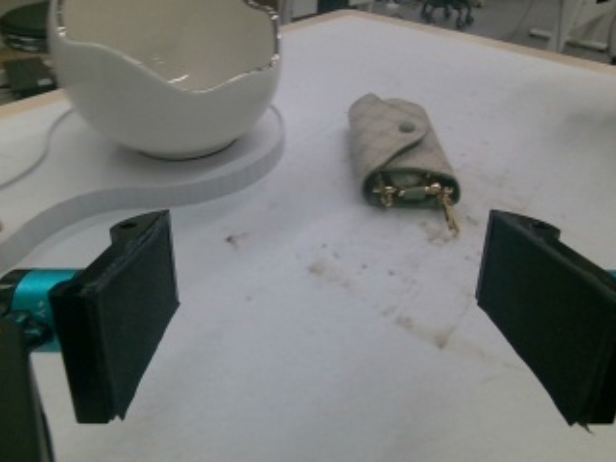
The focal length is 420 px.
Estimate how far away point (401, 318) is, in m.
0.194
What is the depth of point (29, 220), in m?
0.218
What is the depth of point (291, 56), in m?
0.493
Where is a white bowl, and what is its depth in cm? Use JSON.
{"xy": [166, 62], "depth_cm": 31.2}
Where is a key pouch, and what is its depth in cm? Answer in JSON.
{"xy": [409, 178], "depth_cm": 25.5}
